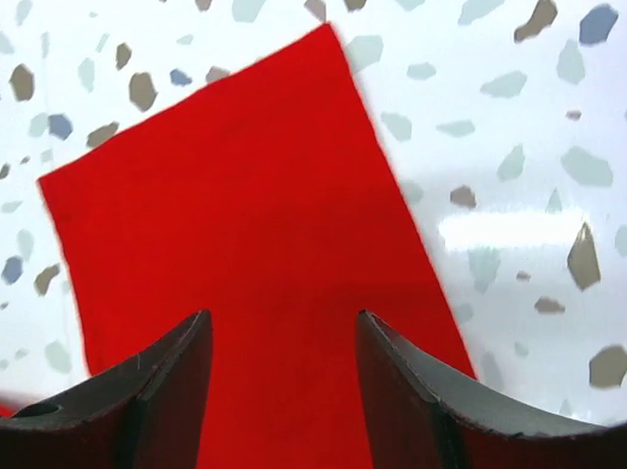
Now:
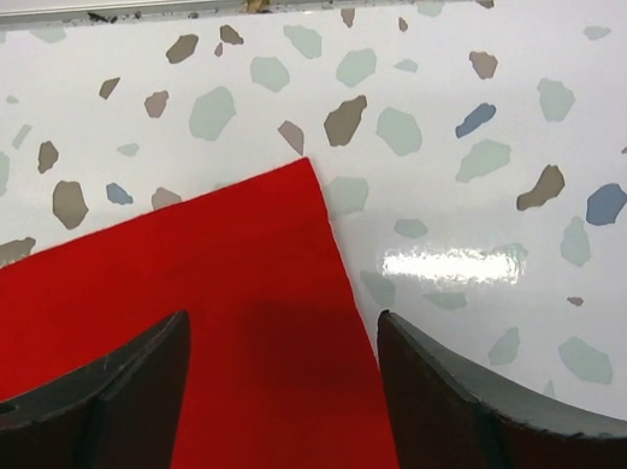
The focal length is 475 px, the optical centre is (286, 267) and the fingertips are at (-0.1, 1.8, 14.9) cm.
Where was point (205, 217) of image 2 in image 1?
[249, 85]
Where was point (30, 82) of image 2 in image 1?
out of view
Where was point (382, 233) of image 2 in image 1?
[397, 78]
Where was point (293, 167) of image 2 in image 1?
[317, 33]
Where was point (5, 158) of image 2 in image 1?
[91, 62]
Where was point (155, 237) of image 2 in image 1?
[211, 107]
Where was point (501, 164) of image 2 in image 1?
[498, 3]
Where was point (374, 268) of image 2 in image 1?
[395, 109]
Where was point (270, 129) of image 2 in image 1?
[297, 5]
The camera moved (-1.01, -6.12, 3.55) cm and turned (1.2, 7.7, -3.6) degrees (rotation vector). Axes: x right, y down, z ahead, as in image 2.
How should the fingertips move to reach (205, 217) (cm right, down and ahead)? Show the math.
Same point in image 1: (249, 85)
Lens distortion: small
Without the rotation = (249, 85) rotated by (-1.2, -7.7, 3.6) degrees = (196, 89)
Disparity in y = 89 - 217 = -128 px
Pixels from centre = 89 - 267 = -178 px
Depth = (focal length * move down - pixels from centre * move ahead) / disparity = (475 * (-6.12) - (-178) * 3.55) / (-128) = (-2907 - (-631.9)) / (-128) = -2275.1 / (-128) = 17.8 cm
Right of the camera = (x - centre x) * depth / focal length = (205 - 286) * 17.8 / 475 = -3.0 cm
Down from the camera = (y - centre y) * depth / focal length = (217 - 267) * 17.8 / 475 = -1.9 cm
Offset = (right, down, depth) - fingertips = (-3.0, -1.9, 17.8) - (-0.1, 1.8, 14.9) = (-2.9, -3.7, 2.9) cm
Is that point where the fingertips would close? no
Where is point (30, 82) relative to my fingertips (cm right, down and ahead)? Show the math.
Same point in image 1: out of view, so can't triangulate
Depth ~ 18.4 cm
Right of the camera ~ -10.0 cm
Down from the camera ~ -7.3 cm
Offset = (right, down, depth) - fingertips = (-10.0, -7.3, 18.4) - (-0.1, 1.8, 14.9) = (-9.9, -9.1, 3.5) cm
Is that point where the fingertips would close? no
